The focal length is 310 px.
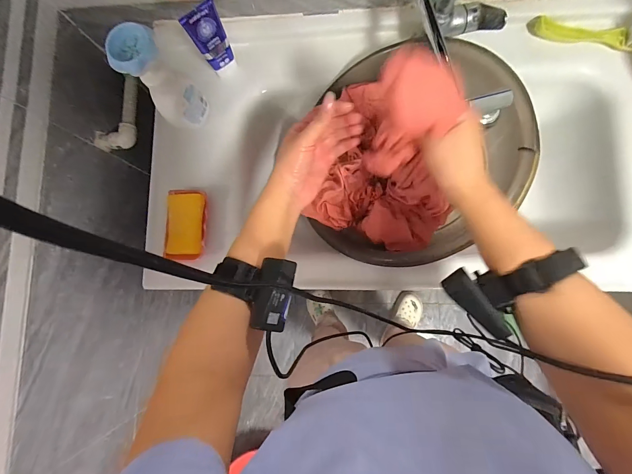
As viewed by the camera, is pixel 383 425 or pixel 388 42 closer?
pixel 383 425

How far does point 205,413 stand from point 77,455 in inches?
23.31

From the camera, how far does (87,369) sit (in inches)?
25.66

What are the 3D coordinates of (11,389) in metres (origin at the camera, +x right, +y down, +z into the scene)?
(-0.488, 0.244, 0.502)

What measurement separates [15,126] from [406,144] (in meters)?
0.62

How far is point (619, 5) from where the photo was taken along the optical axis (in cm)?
53.4

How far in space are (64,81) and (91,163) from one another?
0.15 metres

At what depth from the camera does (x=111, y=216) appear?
0.71m

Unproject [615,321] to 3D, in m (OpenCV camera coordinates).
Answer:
(0.247, 0.070, 0.259)

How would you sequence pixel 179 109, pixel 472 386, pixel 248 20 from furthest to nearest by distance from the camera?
pixel 248 20
pixel 179 109
pixel 472 386

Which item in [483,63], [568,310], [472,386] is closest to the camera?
[568,310]

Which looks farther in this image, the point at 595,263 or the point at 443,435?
the point at 595,263

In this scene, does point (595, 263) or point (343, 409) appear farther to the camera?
point (595, 263)

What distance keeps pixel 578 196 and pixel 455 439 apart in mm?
574

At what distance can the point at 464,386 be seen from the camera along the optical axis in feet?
1.04

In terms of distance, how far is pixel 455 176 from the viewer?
301mm

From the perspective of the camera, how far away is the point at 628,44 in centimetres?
52.6

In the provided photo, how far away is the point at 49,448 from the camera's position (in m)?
0.56

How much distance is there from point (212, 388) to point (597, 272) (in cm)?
66.7

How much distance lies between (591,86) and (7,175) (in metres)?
1.00

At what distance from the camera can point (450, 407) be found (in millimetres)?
279

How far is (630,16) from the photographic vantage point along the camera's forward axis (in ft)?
1.79

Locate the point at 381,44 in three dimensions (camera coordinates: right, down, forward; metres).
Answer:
(0.122, -0.361, 0.588)
